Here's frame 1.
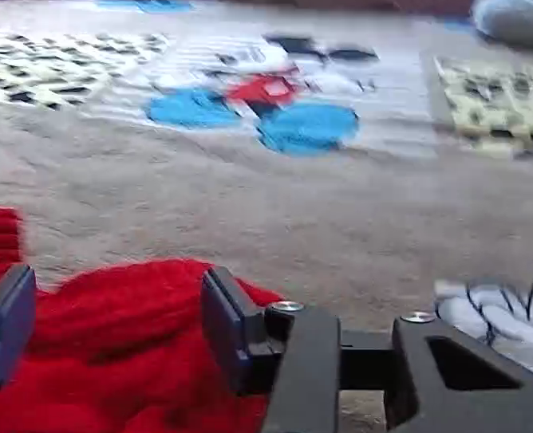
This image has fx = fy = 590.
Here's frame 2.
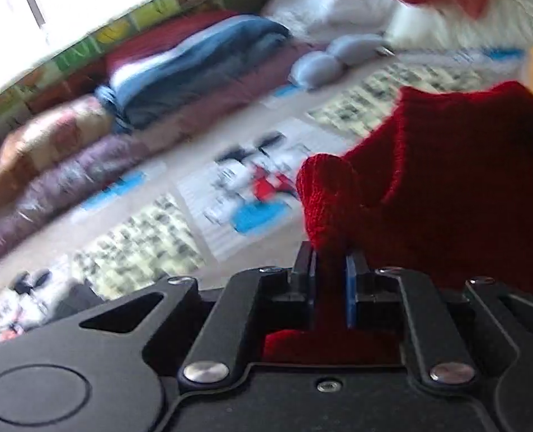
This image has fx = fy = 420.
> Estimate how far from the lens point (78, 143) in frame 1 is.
Depth: 44.7 centimetres.
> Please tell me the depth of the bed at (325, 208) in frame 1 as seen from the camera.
Depth: 37.1 centimetres.
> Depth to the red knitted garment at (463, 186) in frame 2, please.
About 17.4 centimetres.
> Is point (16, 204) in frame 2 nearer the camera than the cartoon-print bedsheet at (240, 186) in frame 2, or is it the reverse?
Pretty sure it's the cartoon-print bedsheet at (240, 186) in frame 2.
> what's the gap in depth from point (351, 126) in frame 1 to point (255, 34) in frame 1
About 30.0 centimetres.
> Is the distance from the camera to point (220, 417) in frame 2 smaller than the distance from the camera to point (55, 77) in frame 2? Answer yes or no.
Yes
